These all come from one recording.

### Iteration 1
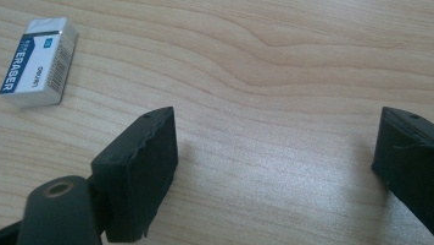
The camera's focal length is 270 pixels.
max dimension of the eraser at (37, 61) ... 45 millimetres
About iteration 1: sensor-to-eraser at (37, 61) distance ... 113 millimetres

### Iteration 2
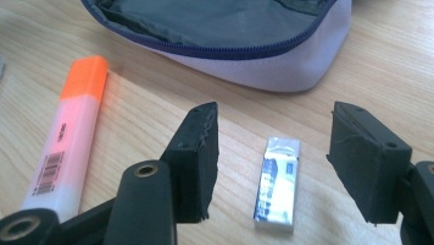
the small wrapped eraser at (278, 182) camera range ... 124 millimetres

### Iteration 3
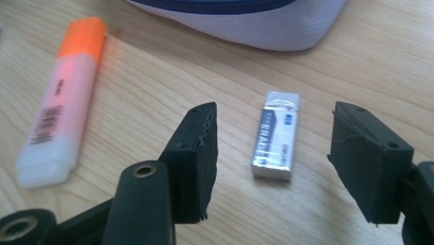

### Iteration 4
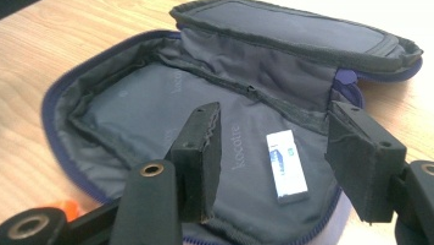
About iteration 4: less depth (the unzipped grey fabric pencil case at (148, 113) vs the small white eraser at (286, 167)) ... the small white eraser
